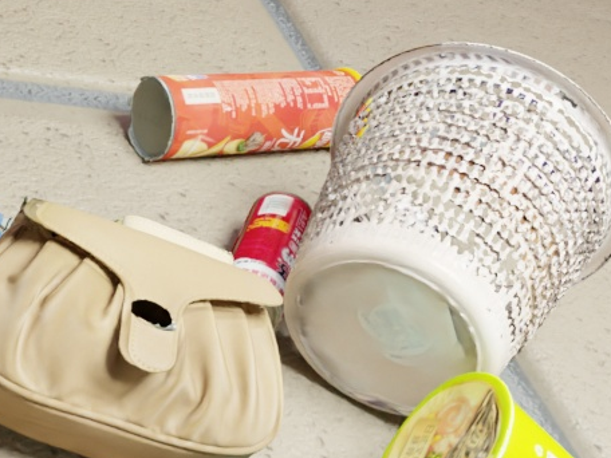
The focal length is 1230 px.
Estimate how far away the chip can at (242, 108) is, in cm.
104.7
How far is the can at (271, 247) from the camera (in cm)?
90.3
